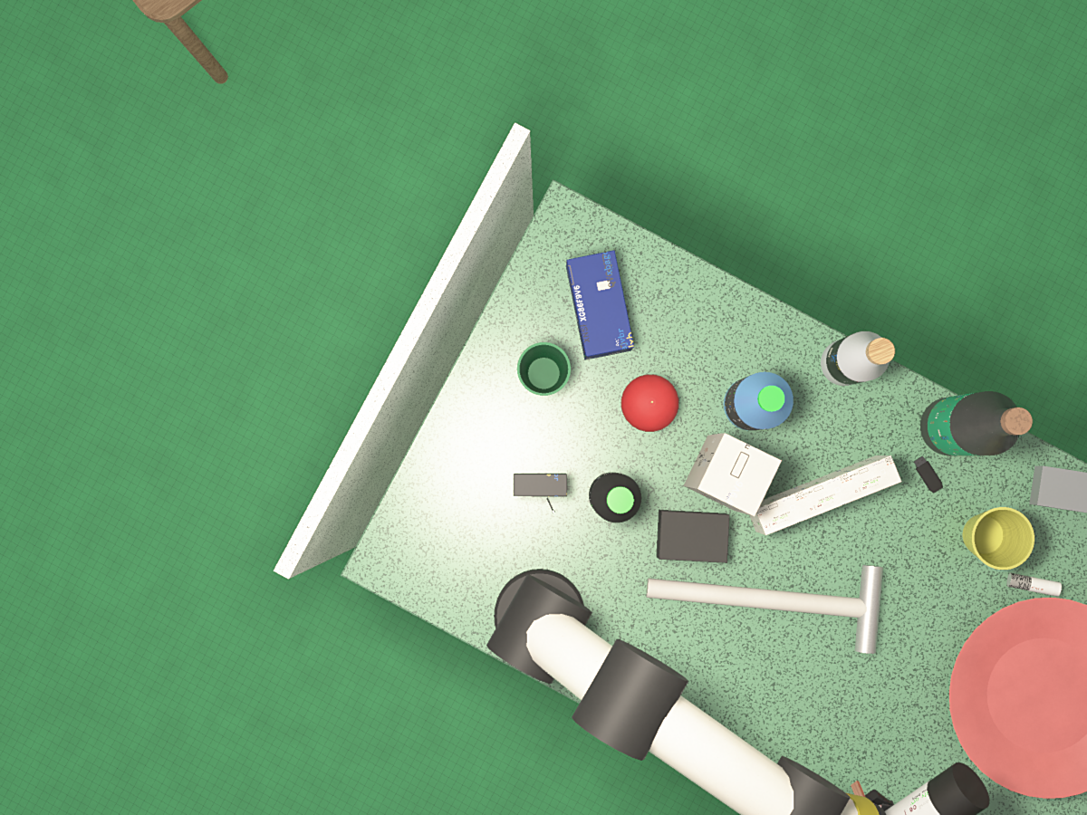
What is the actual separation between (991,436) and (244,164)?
5.483 feet

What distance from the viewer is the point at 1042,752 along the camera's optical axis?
2.048 metres

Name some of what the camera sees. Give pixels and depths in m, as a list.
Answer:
- box [599, 305]: 1.995 m

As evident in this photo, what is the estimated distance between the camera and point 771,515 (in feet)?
6.451

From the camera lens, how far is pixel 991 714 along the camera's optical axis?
6.724 feet

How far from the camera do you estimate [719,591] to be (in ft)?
6.673

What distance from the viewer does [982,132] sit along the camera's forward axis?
301.5 cm

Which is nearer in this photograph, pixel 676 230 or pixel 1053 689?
pixel 1053 689

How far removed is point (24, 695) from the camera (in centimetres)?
298.3

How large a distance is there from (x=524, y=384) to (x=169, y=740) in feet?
4.531

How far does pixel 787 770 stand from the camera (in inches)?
69.52

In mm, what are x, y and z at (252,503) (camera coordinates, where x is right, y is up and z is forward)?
(-545, -180, 2994)

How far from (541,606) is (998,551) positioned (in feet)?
2.044

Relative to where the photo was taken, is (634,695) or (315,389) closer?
(634,695)

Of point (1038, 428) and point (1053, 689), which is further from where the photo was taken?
point (1038, 428)

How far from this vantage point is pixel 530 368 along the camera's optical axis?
6.770 ft

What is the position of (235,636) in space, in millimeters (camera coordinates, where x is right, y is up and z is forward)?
(-574, -427, 2986)

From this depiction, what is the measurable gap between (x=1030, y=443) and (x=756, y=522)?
0.377m
